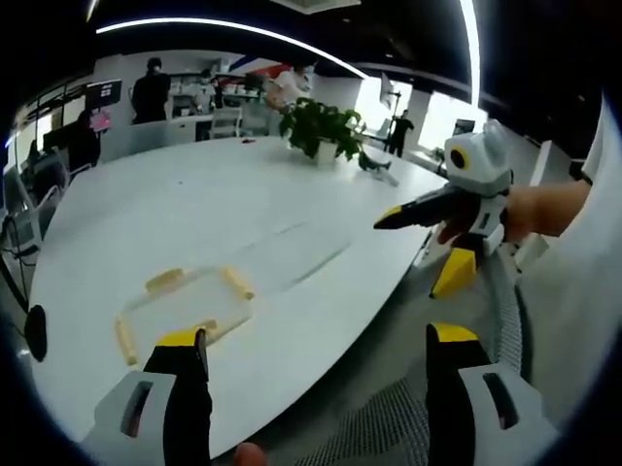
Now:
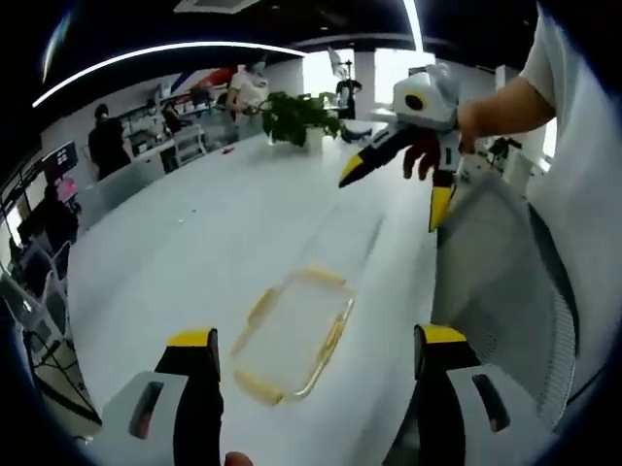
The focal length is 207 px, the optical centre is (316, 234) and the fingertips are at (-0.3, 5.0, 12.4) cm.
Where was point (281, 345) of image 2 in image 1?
[161, 321]
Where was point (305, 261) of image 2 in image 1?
[229, 262]
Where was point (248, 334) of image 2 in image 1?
[146, 300]
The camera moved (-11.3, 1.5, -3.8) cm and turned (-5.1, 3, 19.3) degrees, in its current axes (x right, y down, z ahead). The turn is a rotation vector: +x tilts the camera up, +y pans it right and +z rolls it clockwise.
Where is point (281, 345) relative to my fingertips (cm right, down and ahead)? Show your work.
In image 1: (161, 321)
Lens distortion: too large to triangulate
Depth ≈ 22.8 cm
Right of the camera ≈ -4.4 cm
Down from the camera ≈ 13.8 cm
From the fingertips = (right, down, depth) − fingertips = (-4.4, 13.8, 22.8) − (-0.3, 5.0, 12.4) = (-4.1, 8.8, 10.4) cm
If I closed now, would that point be between the fingertips? no
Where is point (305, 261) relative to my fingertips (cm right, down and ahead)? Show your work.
In image 1: (229, 262)
Lens distortion: small
Corrected for the turn = (229, 262) rotated by (5.1, -3, -19.3) degrees = (229, 273)
Shift in x = 229 − 305 = -76 px
Pixels from centre = 229 − 316 = -87 px
Depth = (focal length × move right − pixels from centre × move ahead) ÷ shift = (207 × (-11.3) − (-87) × (-3.8)) ÷ (-76) = (-2339.1 − 330.6) ÷ (-76) = -2669.7 ÷ (-76) = 35.1 cm
Right of the camera = (x − centre x) × depth ÷ focal length = (305 − 316) × 35.1 ÷ 207 = -1.9 cm
Down from the camera = (y − centre y) × depth ÷ focal length = (261 − 234) × 35.1 ÷ 207 = 4.6 cm
From the fingertips = (right, down, depth) − fingertips = (-1.9, 4.6, 35.1) − (-0.3, 5.0, 12.4) = (-1.6, -0.4, 22.7) cm
If I closed now, would that point be between the fingertips? no
